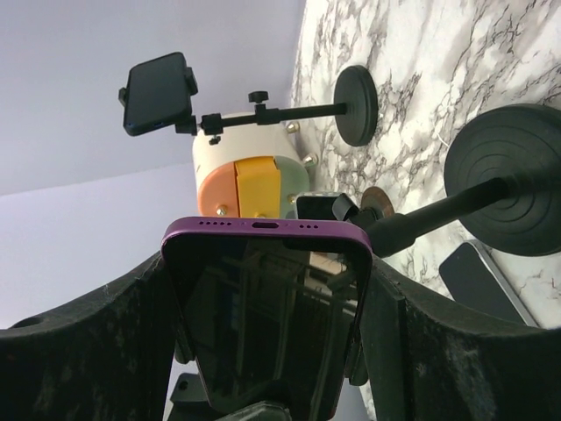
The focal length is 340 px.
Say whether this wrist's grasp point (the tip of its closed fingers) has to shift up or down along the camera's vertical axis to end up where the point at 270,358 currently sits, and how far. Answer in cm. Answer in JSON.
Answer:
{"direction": "down", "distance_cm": 4.4}

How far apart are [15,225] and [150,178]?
0.34m

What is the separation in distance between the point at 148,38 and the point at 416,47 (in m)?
0.48

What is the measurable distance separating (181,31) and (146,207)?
462 millimetres

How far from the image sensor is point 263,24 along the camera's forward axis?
0.65 m

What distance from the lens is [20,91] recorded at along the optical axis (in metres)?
0.63

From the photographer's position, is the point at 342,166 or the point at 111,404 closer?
the point at 111,404

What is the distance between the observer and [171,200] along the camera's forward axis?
3.020 feet

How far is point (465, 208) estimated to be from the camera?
22.9 cm

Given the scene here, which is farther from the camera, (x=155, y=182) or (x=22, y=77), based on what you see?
(x=155, y=182)

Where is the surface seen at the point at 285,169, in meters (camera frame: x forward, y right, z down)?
(0.674, 0.004, -0.085)

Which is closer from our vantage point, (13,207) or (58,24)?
(58,24)

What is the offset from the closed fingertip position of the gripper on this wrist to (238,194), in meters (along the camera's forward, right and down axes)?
(0.551, -0.084, -0.058)

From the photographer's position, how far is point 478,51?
28.0 cm

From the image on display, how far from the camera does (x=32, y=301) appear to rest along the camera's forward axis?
77.7 centimetres

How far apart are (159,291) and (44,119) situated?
0.78 metres

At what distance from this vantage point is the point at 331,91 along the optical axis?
580 millimetres

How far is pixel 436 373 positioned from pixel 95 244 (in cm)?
92.8

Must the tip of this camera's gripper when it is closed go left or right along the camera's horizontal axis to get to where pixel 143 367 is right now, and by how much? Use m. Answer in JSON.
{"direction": "left", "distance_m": 0.035}

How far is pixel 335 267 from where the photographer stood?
11.7 centimetres

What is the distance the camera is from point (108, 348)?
0.08 meters

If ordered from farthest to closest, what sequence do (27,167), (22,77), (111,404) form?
(27,167), (22,77), (111,404)

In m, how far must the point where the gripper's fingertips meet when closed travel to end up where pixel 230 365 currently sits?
0.05

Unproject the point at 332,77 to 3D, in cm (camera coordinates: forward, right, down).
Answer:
(56.6, 8.2, -22.3)

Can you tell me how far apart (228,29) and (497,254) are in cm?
58.8

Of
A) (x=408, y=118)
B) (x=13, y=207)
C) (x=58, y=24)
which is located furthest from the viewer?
(x=13, y=207)

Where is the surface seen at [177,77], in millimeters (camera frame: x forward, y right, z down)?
(405, -125, -160)
